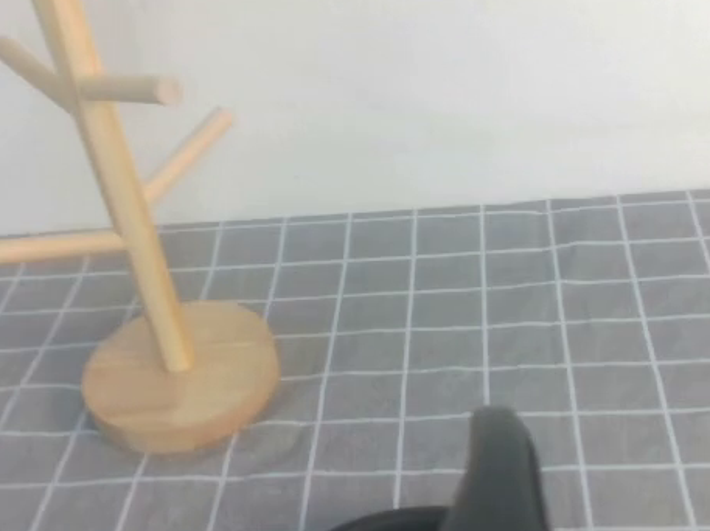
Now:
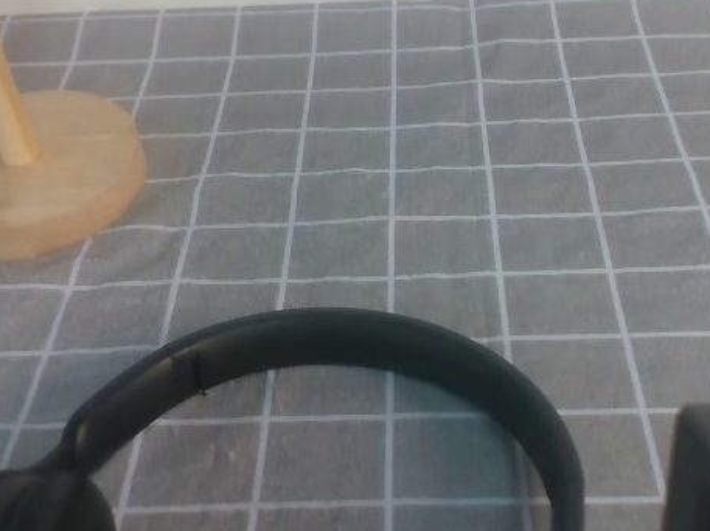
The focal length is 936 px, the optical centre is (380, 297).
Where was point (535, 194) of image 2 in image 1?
[610, 392]
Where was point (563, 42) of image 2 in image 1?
[630, 244]
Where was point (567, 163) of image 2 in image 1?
[638, 362]
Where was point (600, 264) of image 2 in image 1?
[670, 459]
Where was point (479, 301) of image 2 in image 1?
[566, 494]
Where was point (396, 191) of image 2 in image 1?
[490, 388]
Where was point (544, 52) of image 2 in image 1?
[614, 253]
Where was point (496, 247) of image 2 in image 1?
[578, 442]
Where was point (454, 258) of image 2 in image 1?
[542, 452]
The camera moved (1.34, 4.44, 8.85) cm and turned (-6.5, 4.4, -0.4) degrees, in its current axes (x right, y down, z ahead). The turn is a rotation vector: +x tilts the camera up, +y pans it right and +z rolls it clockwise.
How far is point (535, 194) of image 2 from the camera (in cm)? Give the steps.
Match in image 1: (610, 392)
Lens distortion: small
With the camera's turn undone = (610, 392) rotated by (6.5, -4.4, 0.4) degrees = (534, 286)
Parallax in y = 286 − 194 = 92 px
Pixels from centre = 286 − 297 = -11 px
Depth = (focal length × move down − pixels from centre × move ahead) ÷ parallax = (936 × 4.44 − (-11) × 8.85) ÷ 92 = (4155.84 − (-97.35)) ÷ 92 = 4253.19 ÷ 92 = 46.2 cm
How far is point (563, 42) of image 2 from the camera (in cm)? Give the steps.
Match in image 1: (630, 244)
Lens distortion: small
With the camera's turn undone = (630, 244) rotated by (6.5, -4.4, 0.4) degrees = (558, 140)
Parallax in y = 140 − 42 = 98 px
Pixels from centre = 140 − 297 = -157 px
Depth = (focal length × move down − pixels from centre × move ahead) ÷ parallax = (936 × 4.44 − (-157) × 8.85) ÷ 98 = (4155.84 − (-1389.45)) ÷ 98 = 5545.29 ÷ 98 = 56.6 cm
